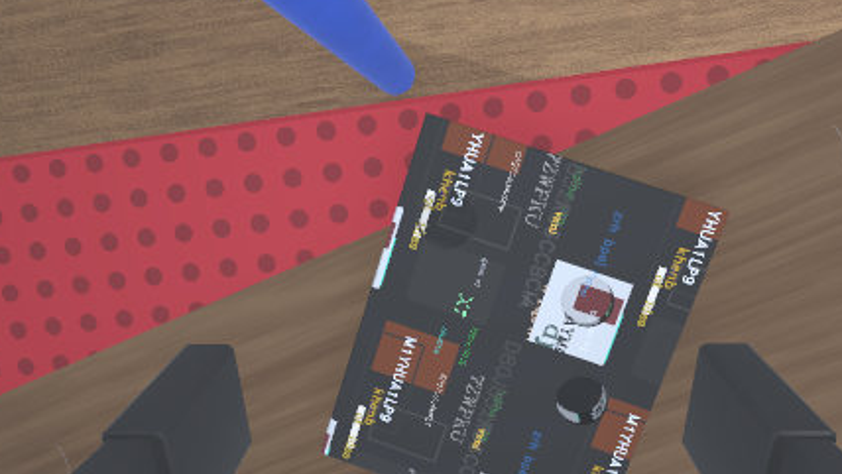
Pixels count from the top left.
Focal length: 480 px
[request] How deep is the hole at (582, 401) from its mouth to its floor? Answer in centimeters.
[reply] 0.7
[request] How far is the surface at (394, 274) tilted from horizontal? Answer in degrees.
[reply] 0
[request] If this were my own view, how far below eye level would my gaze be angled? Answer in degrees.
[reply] 78
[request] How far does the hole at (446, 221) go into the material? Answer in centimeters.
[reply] 0.4
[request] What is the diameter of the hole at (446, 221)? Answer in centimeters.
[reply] 1.7
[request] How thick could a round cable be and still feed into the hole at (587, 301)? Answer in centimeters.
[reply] 1.5
